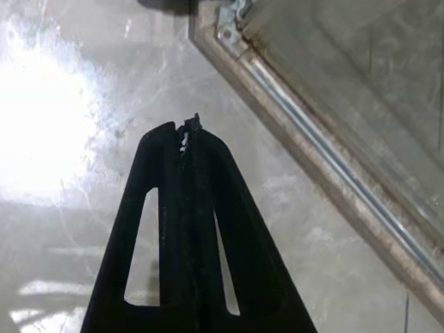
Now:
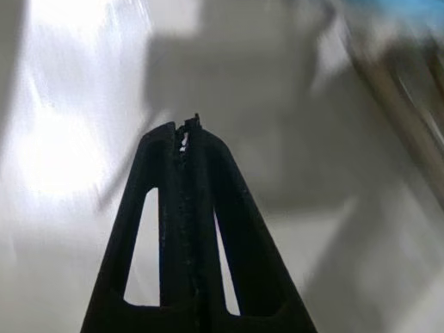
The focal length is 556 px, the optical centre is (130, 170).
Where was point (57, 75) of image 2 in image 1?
out of view
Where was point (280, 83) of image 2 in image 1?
[154, 71]
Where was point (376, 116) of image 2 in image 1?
[224, 90]
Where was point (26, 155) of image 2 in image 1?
out of view
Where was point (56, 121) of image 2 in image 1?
out of view
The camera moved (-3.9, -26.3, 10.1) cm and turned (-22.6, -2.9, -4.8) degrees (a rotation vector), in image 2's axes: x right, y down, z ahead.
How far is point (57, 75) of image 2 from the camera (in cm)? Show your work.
Same point in image 1: out of view, so can't triangulate
Depth ~ 41.1 cm
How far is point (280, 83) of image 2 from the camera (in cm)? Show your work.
Same point in image 1: (154, 71)
Lens distortion: small
Without the rotation = (154, 71) rotated by (22.6, 2.9, 4.8) degrees = (209, -183)
Disparity in y = -183 - 83 = -266 px
Pixels from centre = -183 - 170 = -353 px
Depth = (focal length * move down - pixels from centre * move ahead) / disparity = (556 * (-26.3) - (-353) * 10.1) / (-266) = (-14622.8 - (-3565.3)) / (-266) = -11057.5 / (-266) = 41.6 cm
